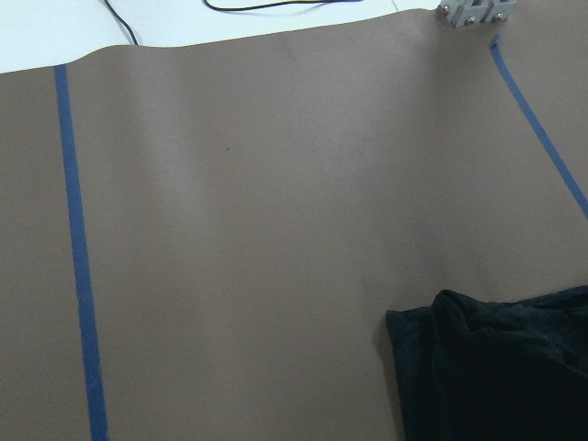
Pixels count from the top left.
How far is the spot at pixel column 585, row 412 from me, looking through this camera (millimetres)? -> 277 mm.
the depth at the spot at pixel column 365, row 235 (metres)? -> 0.329 m from the camera.
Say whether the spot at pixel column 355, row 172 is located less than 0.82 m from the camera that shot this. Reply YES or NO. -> YES
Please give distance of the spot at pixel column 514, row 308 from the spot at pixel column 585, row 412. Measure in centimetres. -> The distance is about 7.7 cm.
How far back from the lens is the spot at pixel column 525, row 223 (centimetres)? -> 34.8 cm or so.
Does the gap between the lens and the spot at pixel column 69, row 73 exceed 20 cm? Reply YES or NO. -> YES
